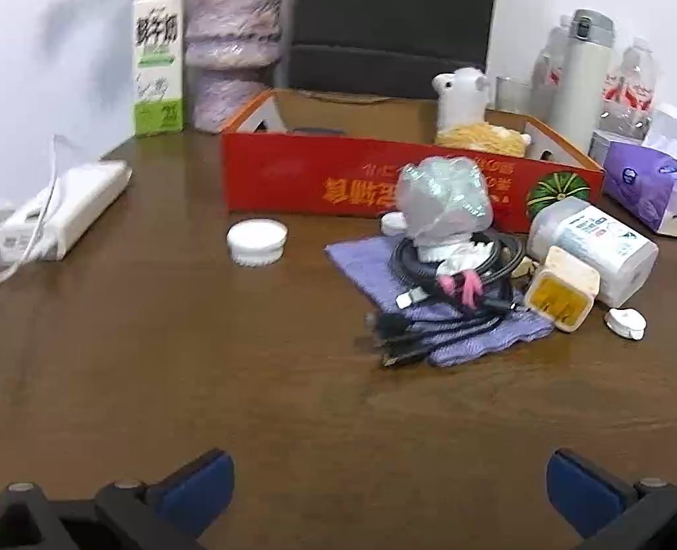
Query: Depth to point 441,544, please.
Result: Roughly 161 mm
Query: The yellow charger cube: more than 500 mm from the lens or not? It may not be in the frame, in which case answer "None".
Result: No
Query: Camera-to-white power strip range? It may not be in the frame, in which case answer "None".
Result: Roughly 343 mm
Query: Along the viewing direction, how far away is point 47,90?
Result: Roughly 714 mm
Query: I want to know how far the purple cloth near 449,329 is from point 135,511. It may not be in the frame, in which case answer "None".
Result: Roughly 211 mm
